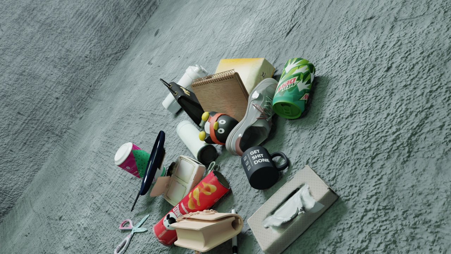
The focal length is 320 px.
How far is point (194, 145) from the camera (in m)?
1.017
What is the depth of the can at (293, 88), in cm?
83.7
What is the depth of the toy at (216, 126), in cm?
94.5
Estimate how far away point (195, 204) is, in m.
0.824
